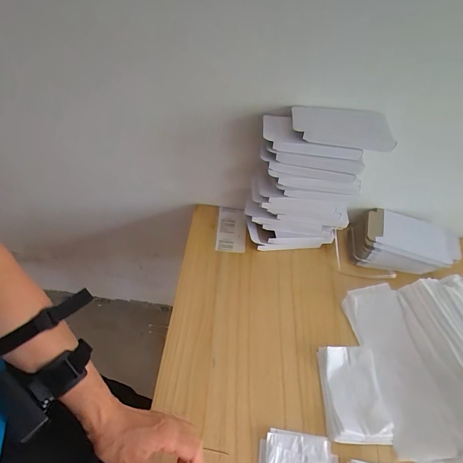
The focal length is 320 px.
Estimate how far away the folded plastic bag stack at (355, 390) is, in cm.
49.4
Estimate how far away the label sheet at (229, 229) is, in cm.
70.6
